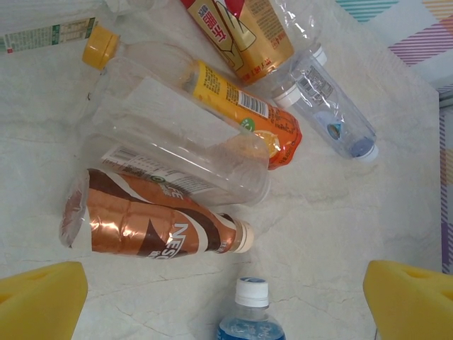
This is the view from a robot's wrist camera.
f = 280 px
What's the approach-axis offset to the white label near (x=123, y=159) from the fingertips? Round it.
Around 12 cm forward.
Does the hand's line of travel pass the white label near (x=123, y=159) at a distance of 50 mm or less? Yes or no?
no
